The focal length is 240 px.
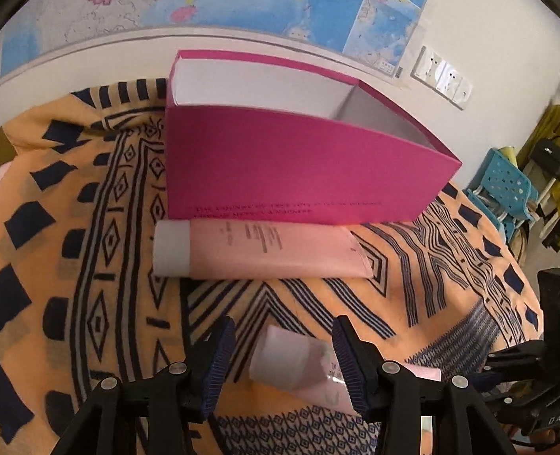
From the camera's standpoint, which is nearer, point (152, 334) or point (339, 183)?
point (152, 334)

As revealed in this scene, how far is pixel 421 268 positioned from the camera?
0.23m

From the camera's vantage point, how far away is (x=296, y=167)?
0.520 ft

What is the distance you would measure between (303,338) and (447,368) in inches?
5.79

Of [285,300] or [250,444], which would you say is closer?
[250,444]

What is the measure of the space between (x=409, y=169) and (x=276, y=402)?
211 mm

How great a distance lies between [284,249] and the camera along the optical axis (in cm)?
16.5

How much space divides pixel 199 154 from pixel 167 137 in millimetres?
22

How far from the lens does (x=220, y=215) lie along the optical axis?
173 millimetres

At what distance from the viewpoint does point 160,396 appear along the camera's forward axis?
5.4cm

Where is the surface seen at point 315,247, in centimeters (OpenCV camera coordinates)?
(2.6, 1.5, 18.1)

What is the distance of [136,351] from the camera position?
0.360ft

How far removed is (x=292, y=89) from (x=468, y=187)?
0.86m

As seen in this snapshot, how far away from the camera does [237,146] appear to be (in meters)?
0.13

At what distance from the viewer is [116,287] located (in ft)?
0.43

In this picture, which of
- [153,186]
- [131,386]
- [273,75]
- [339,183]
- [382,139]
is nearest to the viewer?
[131,386]

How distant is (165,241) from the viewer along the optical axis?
13.5 cm

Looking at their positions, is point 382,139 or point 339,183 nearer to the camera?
point 382,139

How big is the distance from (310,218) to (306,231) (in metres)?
0.02

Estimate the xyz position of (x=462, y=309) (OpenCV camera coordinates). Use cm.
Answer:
(19.9, 8.2, 19.8)

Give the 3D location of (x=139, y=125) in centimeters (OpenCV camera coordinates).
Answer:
(-19.7, -15.2, 28.4)

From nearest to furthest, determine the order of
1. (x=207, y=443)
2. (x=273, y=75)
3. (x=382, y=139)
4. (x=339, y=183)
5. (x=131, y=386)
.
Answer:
(x=131, y=386)
(x=207, y=443)
(x=382, y=139)
(x=339, y=183)
(x=273, y=75)

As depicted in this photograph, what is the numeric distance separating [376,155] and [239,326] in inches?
6.15
